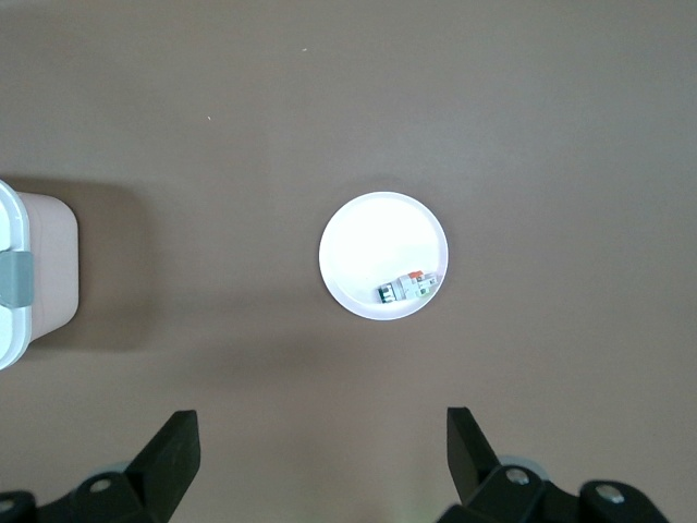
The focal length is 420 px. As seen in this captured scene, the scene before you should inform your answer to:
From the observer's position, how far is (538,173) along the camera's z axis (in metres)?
0.606

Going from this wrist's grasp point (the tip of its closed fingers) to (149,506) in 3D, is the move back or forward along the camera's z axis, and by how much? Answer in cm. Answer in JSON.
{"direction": "back", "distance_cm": 5.0}

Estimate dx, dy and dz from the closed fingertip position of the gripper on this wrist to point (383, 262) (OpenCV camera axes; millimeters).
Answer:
(59, -61, 454)

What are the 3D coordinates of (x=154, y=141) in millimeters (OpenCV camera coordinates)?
(-287, -178, 611)

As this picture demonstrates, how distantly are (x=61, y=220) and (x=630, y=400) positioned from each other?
2.846 feet

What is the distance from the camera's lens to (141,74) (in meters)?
0.602

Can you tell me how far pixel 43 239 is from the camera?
0.524 m

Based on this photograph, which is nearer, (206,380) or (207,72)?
(207,72)

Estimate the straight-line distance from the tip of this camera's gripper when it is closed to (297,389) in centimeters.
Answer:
50.5

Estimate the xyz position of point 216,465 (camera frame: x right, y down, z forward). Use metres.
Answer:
(-0.213, 0.320, 0.661)

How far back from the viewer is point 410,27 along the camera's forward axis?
58.9 cm

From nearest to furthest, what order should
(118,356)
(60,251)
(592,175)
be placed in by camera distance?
(60,251), (592,175), (118,356)

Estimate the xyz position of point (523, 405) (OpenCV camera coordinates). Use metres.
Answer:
(0.264, 0.219, 0.642)

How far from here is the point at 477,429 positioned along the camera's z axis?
12.9 centimetres

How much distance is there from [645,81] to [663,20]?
0.082 metres

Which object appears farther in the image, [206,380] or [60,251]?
[206,380]

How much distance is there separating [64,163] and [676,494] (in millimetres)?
1059

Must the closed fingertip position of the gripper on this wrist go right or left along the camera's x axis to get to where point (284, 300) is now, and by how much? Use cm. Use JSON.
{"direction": "left", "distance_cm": 8.8}

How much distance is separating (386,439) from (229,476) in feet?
0.838

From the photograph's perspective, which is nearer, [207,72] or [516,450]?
[207,72]

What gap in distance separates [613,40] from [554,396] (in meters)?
0.521

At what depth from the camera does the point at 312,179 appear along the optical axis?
0.613 m

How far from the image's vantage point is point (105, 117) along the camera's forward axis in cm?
60.8

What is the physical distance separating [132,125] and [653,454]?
93.2 cm

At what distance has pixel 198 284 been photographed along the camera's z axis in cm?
63.2

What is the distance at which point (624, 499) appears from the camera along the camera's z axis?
0.302 ft

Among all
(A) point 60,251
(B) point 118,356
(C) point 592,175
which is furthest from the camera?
(B) point 118,356
